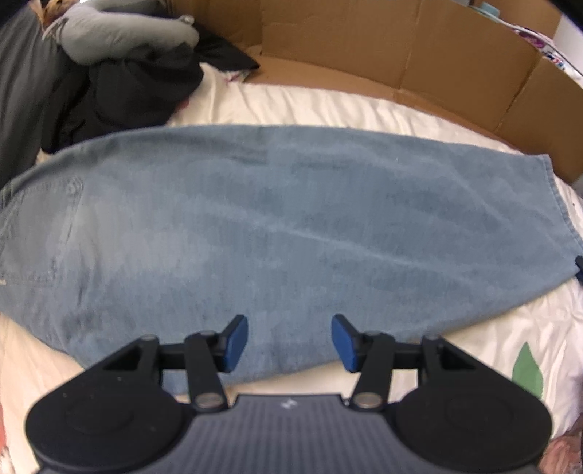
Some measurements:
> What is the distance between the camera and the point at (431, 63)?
The camera is 384 mm from the point at (431, 63).
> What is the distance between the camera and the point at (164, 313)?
The camera is 217 mm from the point at (164, 313).
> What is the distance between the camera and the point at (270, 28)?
The camera is 414 mm from the point at (270, 28).
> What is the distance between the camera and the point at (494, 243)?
The camera is 251 mm from the point at (494, 243).
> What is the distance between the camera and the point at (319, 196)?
The camera is 269 mm from the point at (319, 196).
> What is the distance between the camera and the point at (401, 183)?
The camera is 277 mm from the point at (401, 183).
